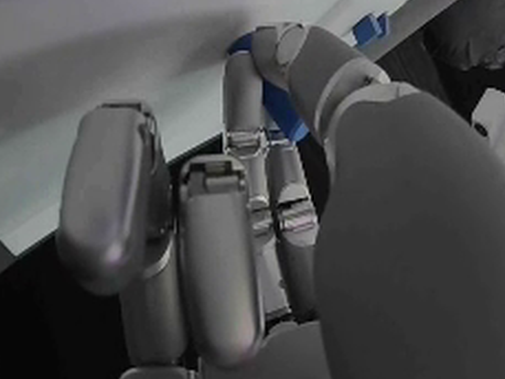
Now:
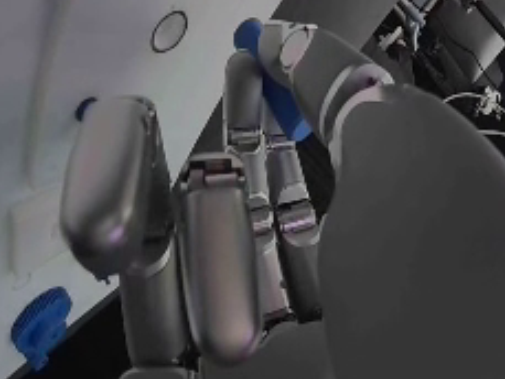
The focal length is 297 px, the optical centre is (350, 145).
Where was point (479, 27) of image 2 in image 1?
out of view
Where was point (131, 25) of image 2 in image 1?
out of view
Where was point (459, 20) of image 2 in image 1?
out of view
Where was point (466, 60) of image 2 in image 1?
out of view
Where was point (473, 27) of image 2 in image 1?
out of view
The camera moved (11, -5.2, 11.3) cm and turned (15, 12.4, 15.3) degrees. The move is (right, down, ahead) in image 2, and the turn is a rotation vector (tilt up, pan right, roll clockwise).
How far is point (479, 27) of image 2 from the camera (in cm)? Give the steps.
Same point in image 1: out of view, so can't triangulate
Depth ~ 147.5 cm
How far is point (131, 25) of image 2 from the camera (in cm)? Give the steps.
Same point in image 1: out of view, so can't triangulate
Depth ~ 10.5 cm
